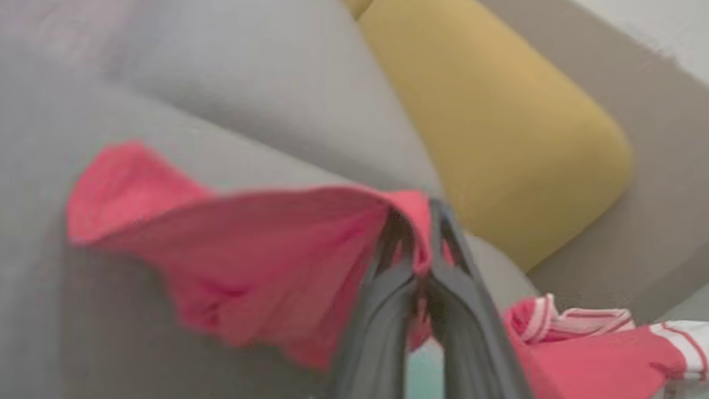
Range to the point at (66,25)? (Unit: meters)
That's 1.154 meters.

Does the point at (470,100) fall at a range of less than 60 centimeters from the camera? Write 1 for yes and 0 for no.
0

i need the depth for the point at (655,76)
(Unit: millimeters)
About 889 millimeters from the camera.

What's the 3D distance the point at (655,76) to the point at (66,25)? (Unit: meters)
I'd say 1.489 meters.

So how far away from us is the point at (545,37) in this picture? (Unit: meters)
The point at (545,37) sits about 1.186 meters away.

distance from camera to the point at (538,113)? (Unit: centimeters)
Somewhere near 81.3 centimeters.

